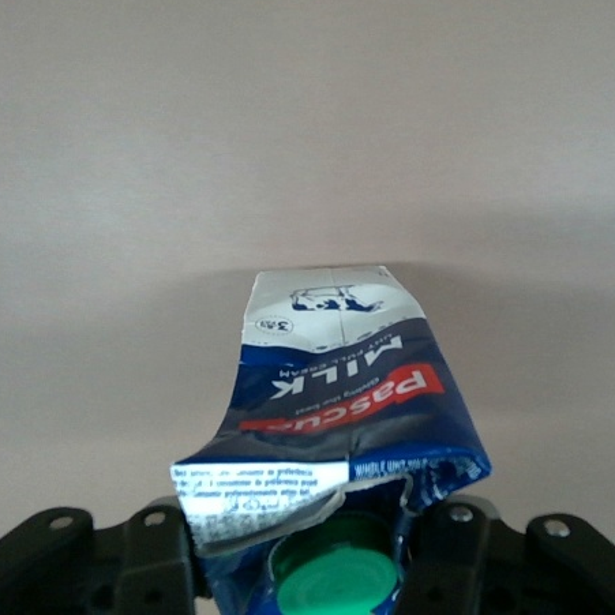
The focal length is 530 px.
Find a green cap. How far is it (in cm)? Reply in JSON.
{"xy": [332, 567], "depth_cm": 10.6}
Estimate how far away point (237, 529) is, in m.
0.103
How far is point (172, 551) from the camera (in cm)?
9.4
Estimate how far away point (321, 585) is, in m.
0.107
